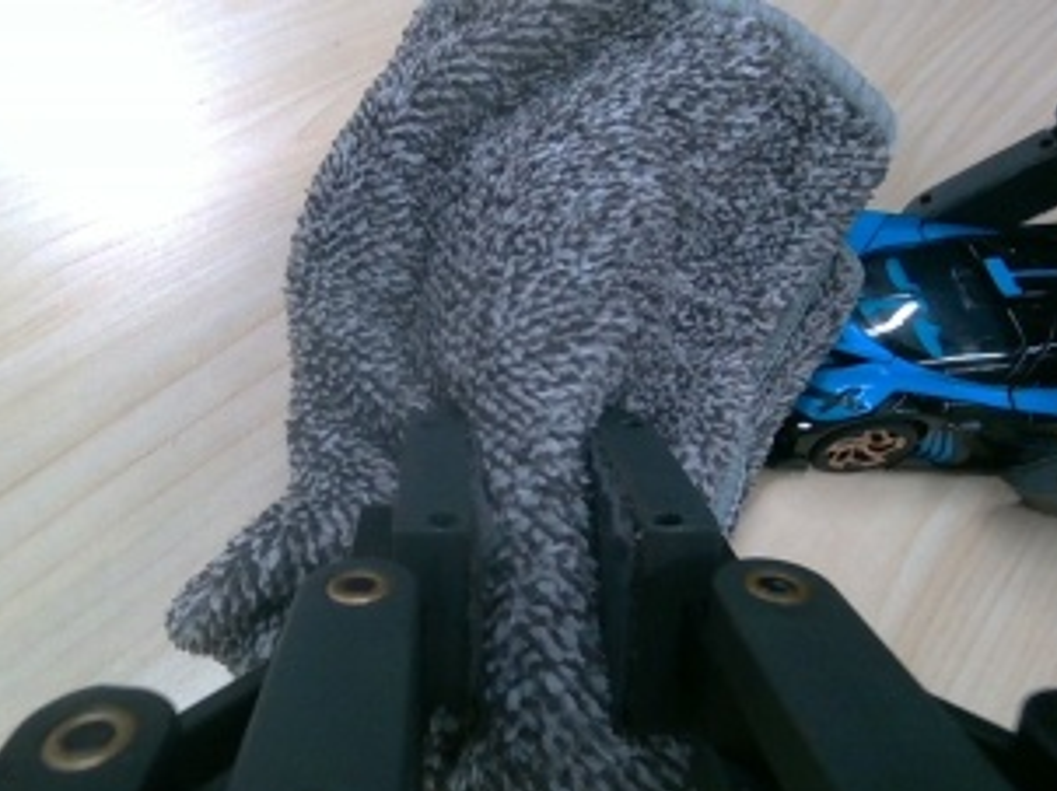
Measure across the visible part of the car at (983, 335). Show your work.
Actual size ≈ 5.8 cm
Edges: (983, 229), (983, 467)
Size in the image = 467 - 229 = 238 px
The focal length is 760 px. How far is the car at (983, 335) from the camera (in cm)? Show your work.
Depth = focal length * actual size / size in the image = 760 * 5.8 / 238 = 18.5 cm
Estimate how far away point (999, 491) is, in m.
0.181
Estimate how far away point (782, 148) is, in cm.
12.2
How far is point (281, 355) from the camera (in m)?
0.177
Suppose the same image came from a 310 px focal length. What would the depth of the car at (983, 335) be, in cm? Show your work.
Depth = focal length * actual size / size in the image = 310 * 5.8 / 238 = 7.6 cm
